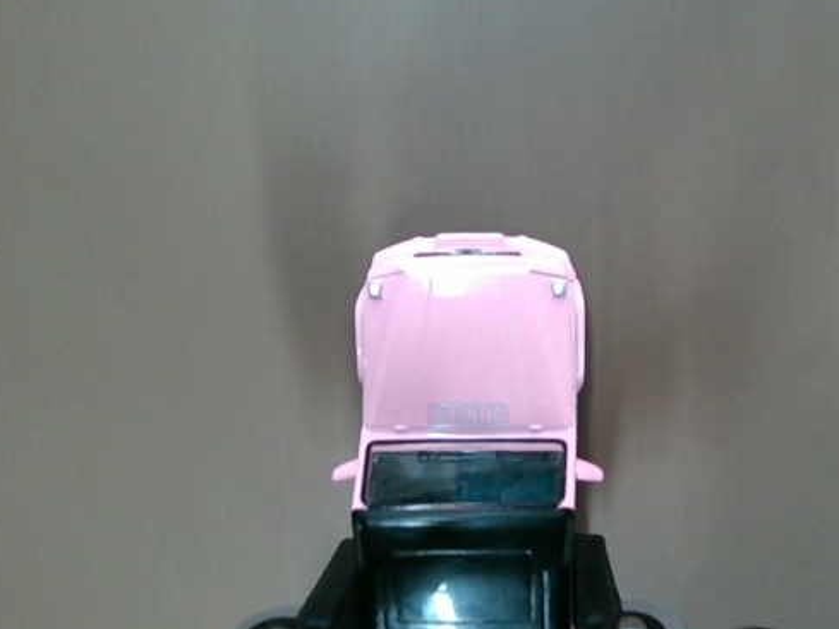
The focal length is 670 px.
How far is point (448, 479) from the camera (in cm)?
12.4
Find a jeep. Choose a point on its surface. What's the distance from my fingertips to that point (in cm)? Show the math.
Where the fingertips would meet: at (473, 572), depth ~ 16.4 cm
Jeep: at (469, 364), depth ~ 12.6 cm
Forward = object depth - fingertip depth = 12.6 - 16.4 = -3.8 cm
Right of the fingertips ~ 0.2 cm
Down from the fingertips ~ -5.4 cm
Straight-line distance = sqrt(forward**2 + right**2 + down**2) = sqrt((-3.8)**2 + 0.2**2 + (-5.4)**2) = 6.6 cm
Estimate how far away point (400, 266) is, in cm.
12.5
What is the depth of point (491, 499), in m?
0.123
